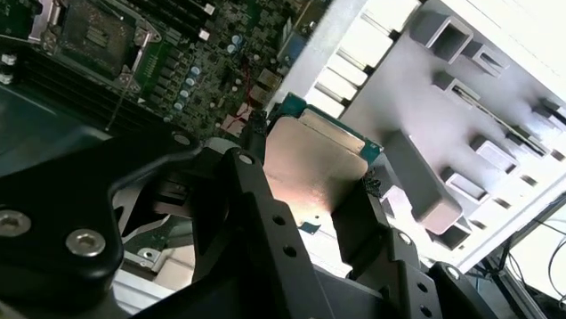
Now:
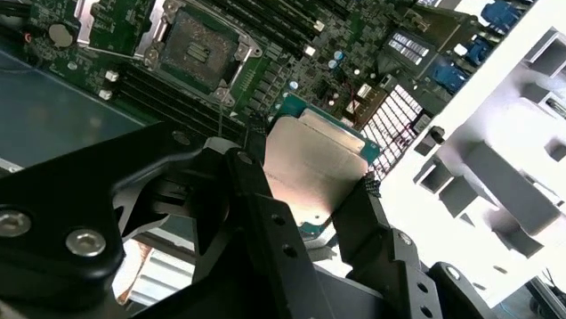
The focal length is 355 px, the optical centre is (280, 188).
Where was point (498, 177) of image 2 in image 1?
[406, 165]
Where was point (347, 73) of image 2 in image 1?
[249, 59]
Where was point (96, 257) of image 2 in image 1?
on the gripper
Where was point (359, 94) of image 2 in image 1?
[260, 79]
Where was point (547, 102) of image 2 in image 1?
[454, 89]
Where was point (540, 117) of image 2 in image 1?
[450, 104]
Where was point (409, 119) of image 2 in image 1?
hidden
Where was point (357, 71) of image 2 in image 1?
[256, 56]
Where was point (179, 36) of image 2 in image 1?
[75, 20]
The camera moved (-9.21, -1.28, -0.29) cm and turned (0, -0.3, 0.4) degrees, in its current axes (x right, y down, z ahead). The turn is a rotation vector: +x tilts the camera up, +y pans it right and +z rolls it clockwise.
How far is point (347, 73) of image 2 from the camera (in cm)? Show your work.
In image 1: (249, 59)
Lens distortion: small
Without the rotation = (249, 59) rotated by (0, 0.3, -0.4) degrees = (250, 59)
Parallax in x = 250 - 347 = -97 px
Pixels from centre = 250 - 280 = -30 px
Depth = (focal length * move right - pixels from centre * move ahead) / parallax = (355 * (-9.21) - (-30) * (-0.29)) / (-97) = (-3269.55 - 8.7) / (-97) = -3278.25 / (-97) = 33.8 cm
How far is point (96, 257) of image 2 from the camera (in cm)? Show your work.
In image 1: it moves with the camera, so can't triangulate
Estimated depth ~ 6.1 cm
